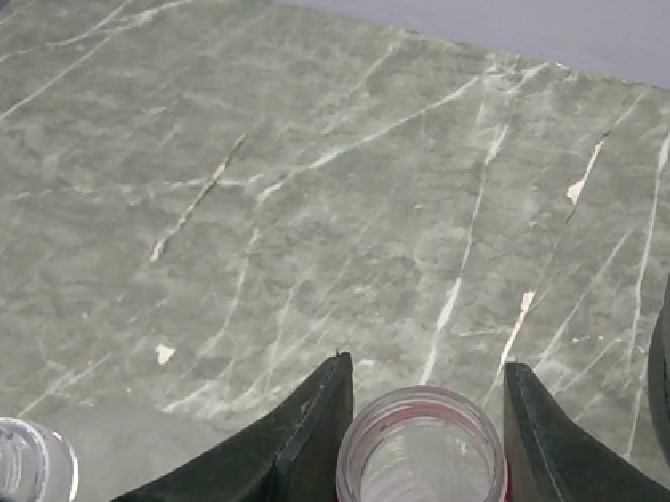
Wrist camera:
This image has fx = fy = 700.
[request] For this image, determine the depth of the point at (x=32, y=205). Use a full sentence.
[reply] From where the picture was taken, the point at (x=32, y=205) is about 50.3 cm away.
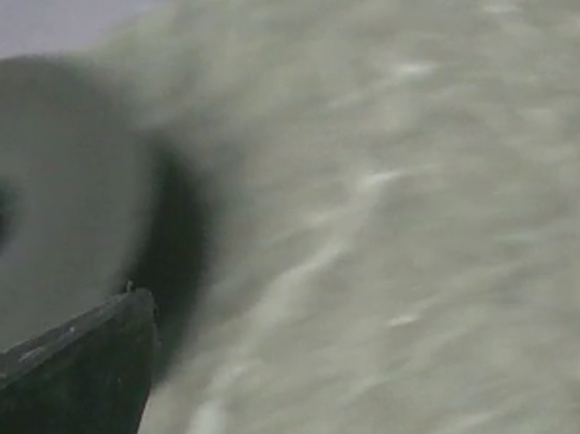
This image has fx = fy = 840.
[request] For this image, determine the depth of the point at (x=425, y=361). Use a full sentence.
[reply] From where the picture was taken, the point at (x=425, y=361) is about 37.4 cm away.
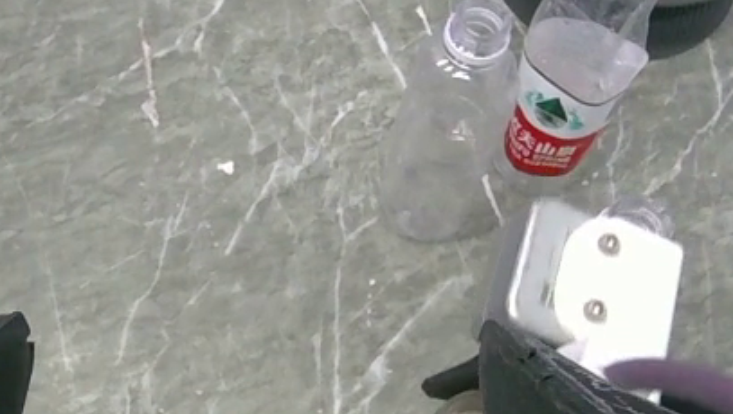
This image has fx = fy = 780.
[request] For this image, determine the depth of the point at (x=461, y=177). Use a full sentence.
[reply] From where the picture was taken, the point at (x=461, y=177) is about 46.7 cm away.
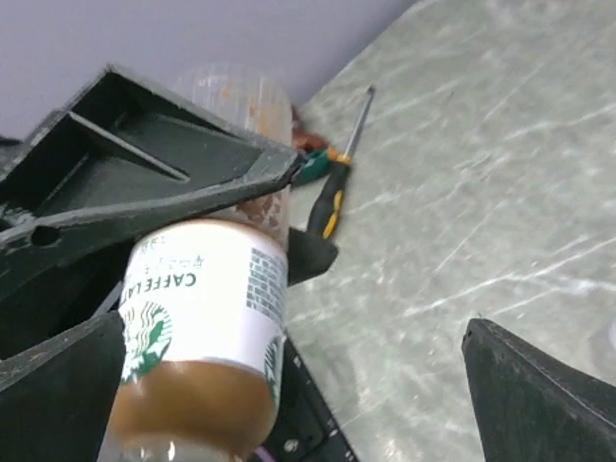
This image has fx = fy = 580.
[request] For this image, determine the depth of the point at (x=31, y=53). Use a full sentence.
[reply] From where the picture was taken, the point at (x=31, y=53) is about 57.6 cm away.
